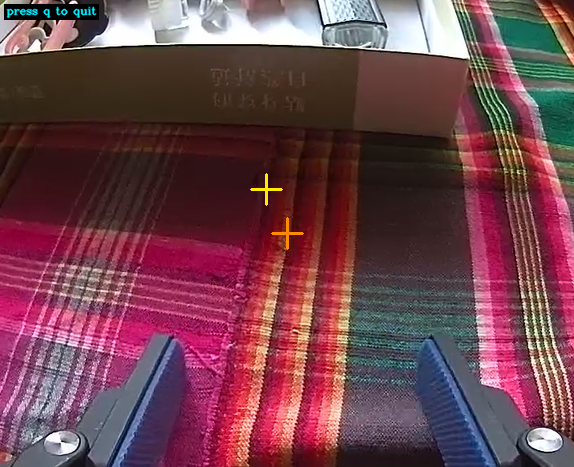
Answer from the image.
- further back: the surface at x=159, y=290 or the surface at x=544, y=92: surface at x=544, y=92
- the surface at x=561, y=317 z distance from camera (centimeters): 12.7
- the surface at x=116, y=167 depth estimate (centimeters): 17.0
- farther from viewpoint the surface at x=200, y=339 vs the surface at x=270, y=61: surface at x=270, y=61
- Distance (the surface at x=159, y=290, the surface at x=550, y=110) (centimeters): 16.7
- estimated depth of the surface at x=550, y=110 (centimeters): 18.1
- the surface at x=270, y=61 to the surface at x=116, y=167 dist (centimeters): 6.7
